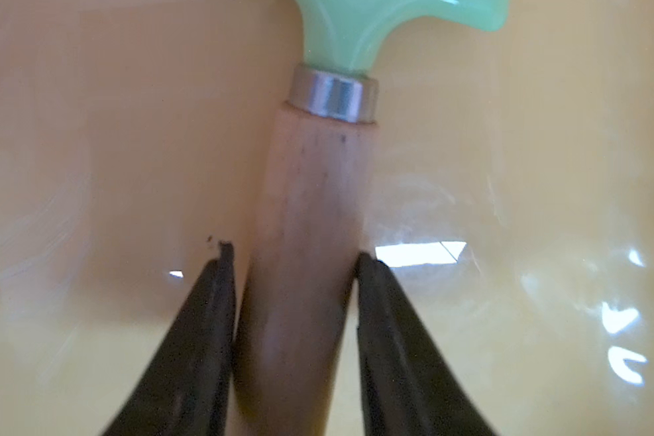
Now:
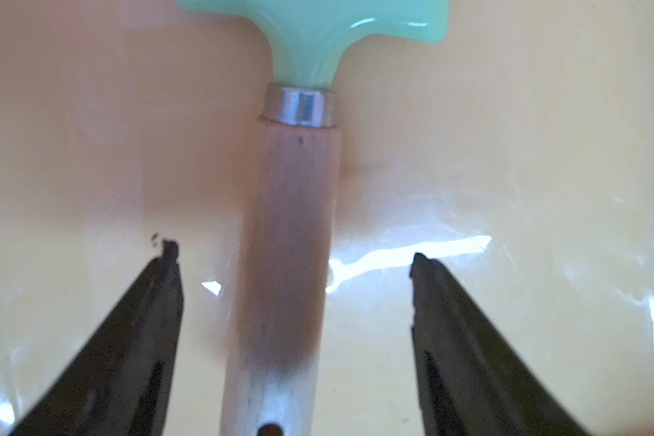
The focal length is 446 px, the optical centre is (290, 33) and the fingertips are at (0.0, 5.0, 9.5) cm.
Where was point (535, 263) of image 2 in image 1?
[500, 272]
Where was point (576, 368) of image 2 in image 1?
[521, 388]
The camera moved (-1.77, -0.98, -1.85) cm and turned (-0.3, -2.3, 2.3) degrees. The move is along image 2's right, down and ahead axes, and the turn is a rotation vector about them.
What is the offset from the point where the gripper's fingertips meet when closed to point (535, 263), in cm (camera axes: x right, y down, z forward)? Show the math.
In image 1: (500, 272)
Lens distortion: small
With the camera's turn undone = (500, 272) rotated by (0.3, 2.3, -2.3) degrees = (531, 265)
Parallax in x = 531 - 535 = -4 px, too small to triangulate
Depth by eye ≈ 12.4 cm
Right of the camera ≈ 6.8 cm
Down from the camera ≈ 6.0 cm
Offset = (right, down, depth) - fingertips = (6.8, 6.0, 12.4) - (0.0, 5.0, 9.5) = (6.8, 1.0, 2.9) cm
If I closed now, would that point be between the fingertips? no
